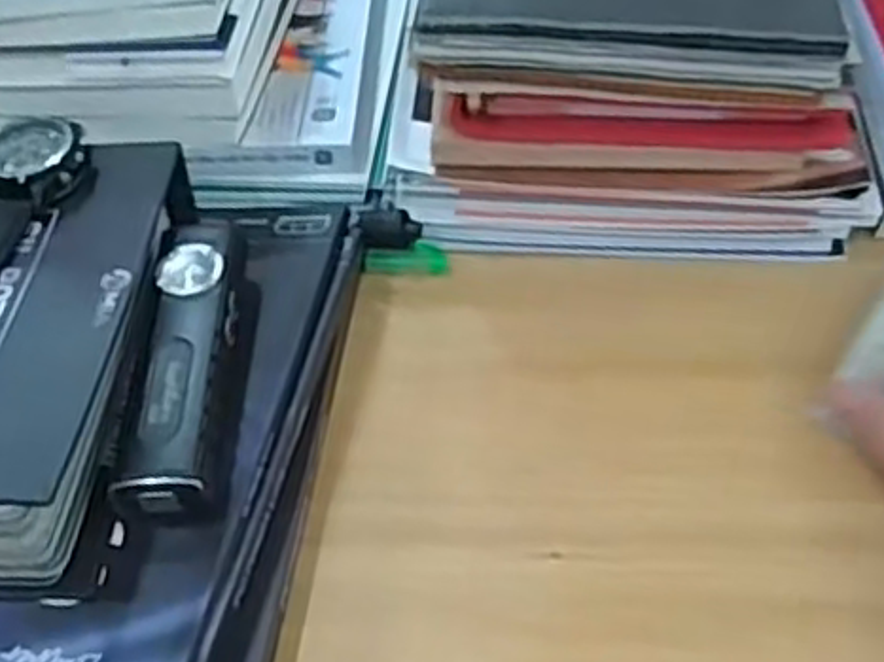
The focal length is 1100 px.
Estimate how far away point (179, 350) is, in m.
0.431
